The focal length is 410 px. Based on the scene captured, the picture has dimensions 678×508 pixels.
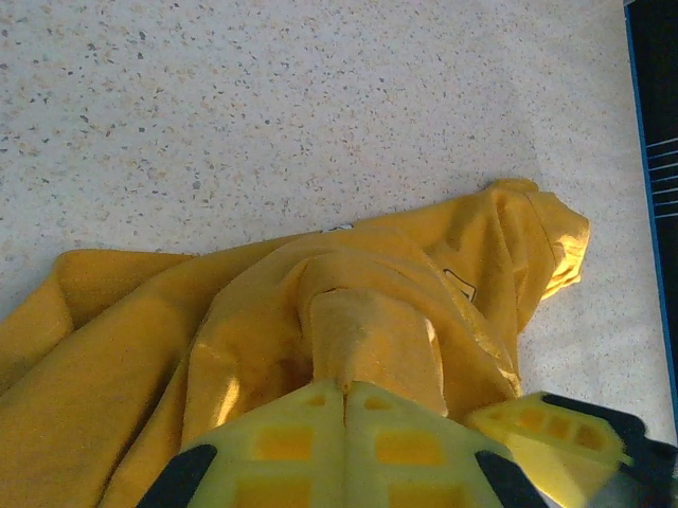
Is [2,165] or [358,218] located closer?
[2,165]

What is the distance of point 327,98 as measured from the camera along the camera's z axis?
0.28m

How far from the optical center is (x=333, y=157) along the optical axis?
0.28m

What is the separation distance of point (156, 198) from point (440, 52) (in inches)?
10.88

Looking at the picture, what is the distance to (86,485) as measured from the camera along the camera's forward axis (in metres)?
0.16

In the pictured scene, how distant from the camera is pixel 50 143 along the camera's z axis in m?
0.19

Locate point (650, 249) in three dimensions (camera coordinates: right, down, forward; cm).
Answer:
(44.7, -0.6, 58.5)

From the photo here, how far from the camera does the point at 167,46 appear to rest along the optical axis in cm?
22.6

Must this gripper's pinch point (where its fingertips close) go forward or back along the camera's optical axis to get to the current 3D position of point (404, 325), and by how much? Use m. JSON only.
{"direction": "forward", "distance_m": 0.047}

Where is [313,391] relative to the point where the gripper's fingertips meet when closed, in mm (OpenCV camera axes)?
(-7, -6, -10)

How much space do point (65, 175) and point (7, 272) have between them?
0.164ft

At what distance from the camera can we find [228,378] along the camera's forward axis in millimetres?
162

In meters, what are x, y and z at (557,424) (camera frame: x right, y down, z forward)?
(0.094, 0.073, 0.175)

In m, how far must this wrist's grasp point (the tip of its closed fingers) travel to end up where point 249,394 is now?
0.08

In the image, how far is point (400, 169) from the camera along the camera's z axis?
1.042 feet

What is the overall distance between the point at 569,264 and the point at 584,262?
0.438 feet

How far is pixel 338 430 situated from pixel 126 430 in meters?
0.14

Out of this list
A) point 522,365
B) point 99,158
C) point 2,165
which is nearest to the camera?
point 2,165

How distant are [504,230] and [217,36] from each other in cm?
24.5

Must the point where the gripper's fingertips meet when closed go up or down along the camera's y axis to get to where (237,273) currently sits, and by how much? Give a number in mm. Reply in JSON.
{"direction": "up", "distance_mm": 24}

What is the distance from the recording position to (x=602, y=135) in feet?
1.73

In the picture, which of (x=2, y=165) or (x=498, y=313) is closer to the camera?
(x=2, y=165)

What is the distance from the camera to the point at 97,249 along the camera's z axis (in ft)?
0.64

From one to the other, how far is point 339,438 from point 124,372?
0.14 metres

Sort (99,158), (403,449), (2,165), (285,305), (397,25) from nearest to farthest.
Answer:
(403,449)
(285,305)
(2,165)
(99,158)
(397,25)

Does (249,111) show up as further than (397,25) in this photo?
No

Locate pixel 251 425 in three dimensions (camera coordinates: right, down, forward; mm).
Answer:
(-15, 29, 70)
